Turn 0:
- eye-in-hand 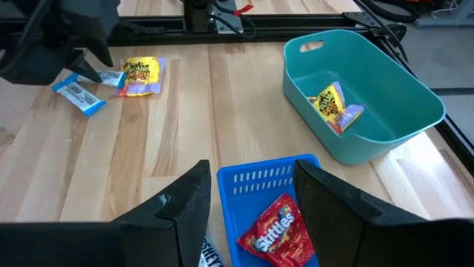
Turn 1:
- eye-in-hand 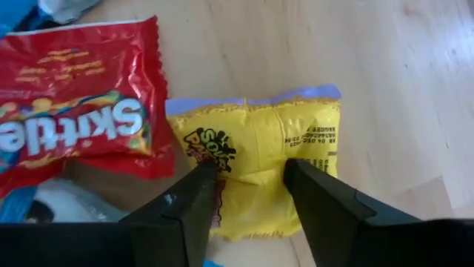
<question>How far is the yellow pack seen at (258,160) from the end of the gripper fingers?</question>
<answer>The yellow pack seen at (258,160) lies roughly 0.017 metres from the fingertips.</answer>
